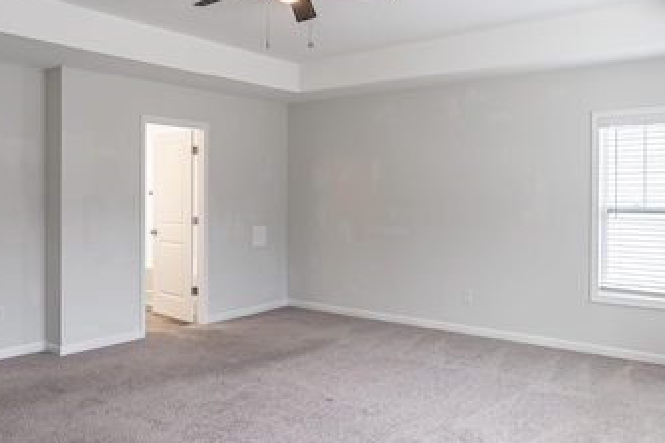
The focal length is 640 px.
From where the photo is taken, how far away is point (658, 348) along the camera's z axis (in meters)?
5.58

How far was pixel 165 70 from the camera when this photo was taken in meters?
5.37

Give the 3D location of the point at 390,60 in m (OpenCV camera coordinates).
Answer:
(0.51, -1.51, 6.10)

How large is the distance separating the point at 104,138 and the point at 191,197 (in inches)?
54.5

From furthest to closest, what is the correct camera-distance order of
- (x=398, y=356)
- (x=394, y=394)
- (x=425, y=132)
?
(x=425, y=132)
(x=398, y=356)
(x=394, y=394)

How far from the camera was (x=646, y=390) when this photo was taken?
4.83 meters

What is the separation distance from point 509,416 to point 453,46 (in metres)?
3.15

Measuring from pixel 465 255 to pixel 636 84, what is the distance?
202 centimetres

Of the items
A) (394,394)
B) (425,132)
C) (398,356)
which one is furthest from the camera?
(425,132)

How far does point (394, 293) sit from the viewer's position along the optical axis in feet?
22.5

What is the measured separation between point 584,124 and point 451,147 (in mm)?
1170

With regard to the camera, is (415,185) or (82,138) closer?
(82,138)

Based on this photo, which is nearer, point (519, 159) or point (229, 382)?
point (229, 382)

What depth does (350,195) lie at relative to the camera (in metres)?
7.12

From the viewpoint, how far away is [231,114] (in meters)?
6.76

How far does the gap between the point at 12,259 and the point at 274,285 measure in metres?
3.26

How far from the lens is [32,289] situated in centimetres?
510

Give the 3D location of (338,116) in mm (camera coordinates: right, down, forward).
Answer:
(38, -1175, 7156)

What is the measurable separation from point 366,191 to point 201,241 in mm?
1854

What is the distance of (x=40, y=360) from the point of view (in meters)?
4.87

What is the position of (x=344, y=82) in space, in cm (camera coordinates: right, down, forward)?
(9, -139, 641)

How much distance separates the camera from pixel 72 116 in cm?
509
